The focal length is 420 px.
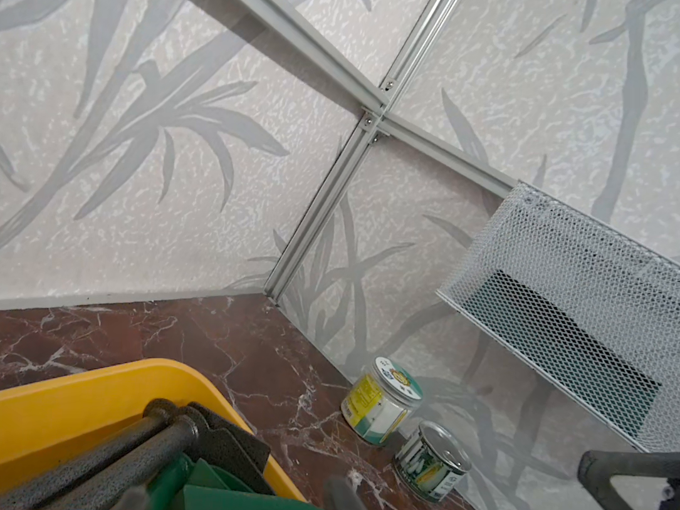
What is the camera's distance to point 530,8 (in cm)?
73.6

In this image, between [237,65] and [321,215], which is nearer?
[237,65]

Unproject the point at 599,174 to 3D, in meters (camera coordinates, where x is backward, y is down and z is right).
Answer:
(-0.698, -0.106, 0.348)

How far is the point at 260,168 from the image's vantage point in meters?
0.664

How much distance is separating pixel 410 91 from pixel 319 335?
45.8cm

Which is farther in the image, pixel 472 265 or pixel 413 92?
pixel 413 92

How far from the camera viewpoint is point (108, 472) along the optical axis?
0.839ft

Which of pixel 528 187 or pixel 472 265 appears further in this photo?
pixel 472 265

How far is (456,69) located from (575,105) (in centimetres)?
18.0

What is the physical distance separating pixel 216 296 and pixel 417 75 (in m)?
0.506

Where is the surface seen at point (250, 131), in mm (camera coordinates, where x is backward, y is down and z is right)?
(-599, -167, -132)

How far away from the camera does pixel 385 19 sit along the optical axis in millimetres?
702

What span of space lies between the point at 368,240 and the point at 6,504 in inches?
27.12

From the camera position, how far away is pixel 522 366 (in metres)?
0.724

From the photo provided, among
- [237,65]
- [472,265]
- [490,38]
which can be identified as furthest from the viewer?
[490,38]

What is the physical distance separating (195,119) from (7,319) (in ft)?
1.006

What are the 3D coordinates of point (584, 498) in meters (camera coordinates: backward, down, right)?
(-0.689, 0.322, 0.330)

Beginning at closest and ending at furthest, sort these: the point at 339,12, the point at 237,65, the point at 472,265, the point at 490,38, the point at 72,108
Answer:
the point at 72,108, the point at 237,65, the point at 339,12, the point at 472,265, the point at 490,38

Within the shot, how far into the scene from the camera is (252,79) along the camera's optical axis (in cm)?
54.8

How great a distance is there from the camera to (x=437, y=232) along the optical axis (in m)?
0.780

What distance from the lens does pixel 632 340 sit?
630mm

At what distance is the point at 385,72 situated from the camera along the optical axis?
78.4 centimetres

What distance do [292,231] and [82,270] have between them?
0.442m
